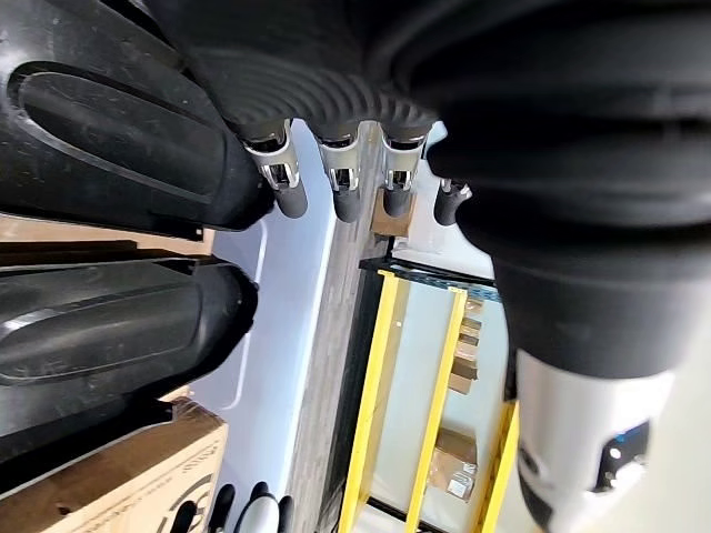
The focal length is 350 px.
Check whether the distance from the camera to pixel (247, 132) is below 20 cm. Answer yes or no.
yes
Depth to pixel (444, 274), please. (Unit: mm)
roughly 1290 mm
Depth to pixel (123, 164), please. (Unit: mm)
roughly 266 mm
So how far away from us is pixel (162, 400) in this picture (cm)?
roughly 32.3 cm
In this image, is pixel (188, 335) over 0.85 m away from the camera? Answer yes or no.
no
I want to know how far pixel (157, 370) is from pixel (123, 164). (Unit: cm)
roughly 18.1 cm
